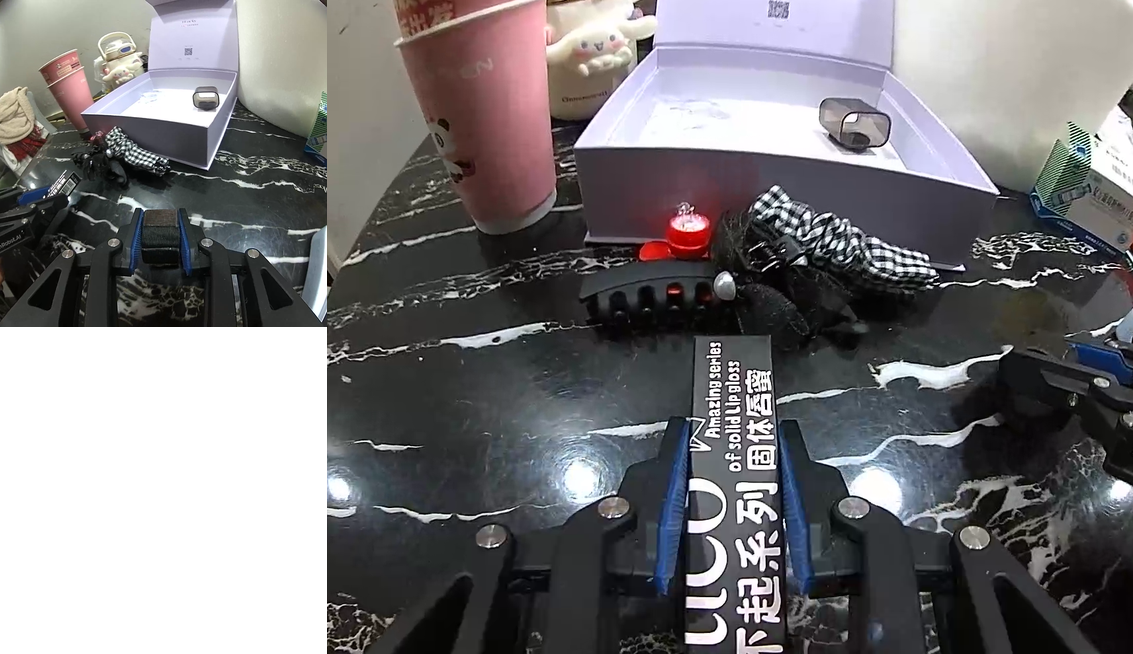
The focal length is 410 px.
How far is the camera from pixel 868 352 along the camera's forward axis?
0.178 metres

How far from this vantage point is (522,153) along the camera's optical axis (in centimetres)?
18.4

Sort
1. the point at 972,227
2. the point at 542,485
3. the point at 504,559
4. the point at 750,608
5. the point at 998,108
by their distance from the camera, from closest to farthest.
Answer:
the point at 504,559 → the point at 750,608 → the point at 542,485 → the point at 972,227 → the point at 998,108

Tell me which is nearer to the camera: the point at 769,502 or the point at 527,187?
the point at 769,502

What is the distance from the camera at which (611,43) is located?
0.819 feet

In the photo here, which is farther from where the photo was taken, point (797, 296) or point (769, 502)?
point (797, 296)

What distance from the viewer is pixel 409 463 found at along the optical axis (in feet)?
0.411

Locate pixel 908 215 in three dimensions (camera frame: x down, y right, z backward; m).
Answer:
(-0.059, 0.093, -0.192)

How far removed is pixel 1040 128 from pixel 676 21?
1.130 ft

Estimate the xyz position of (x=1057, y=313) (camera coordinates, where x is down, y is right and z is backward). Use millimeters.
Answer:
(-9, 218, -206)

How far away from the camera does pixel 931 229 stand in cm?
19.8

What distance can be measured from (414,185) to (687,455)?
13.45 inches

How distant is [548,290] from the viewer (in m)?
0.189

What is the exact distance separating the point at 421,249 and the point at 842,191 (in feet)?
0.849

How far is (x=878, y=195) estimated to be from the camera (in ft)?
0.604

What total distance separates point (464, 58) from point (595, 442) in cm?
17.9

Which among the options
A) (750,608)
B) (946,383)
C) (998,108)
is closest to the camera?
(750,608)

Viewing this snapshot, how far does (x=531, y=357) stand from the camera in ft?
0.541

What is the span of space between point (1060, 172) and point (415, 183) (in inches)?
21.93

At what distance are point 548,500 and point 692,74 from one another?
0.359 m

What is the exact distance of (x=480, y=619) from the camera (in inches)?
1.74

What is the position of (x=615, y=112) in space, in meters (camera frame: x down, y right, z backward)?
(-0.133, -0.072, -0.220)

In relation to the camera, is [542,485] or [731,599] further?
[542,485]
